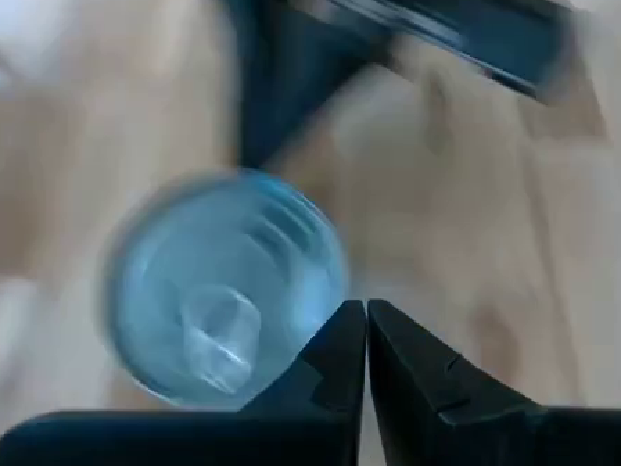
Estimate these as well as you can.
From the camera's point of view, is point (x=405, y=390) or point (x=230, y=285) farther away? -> point (x=230, y=285)
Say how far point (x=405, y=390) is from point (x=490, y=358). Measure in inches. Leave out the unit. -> 4.5
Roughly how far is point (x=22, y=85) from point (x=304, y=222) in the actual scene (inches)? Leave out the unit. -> 7.4
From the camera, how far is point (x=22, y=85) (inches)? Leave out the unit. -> 9.7
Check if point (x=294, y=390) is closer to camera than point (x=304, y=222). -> yes
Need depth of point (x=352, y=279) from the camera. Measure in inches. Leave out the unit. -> 7.4
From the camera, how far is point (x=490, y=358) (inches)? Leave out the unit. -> 6.7
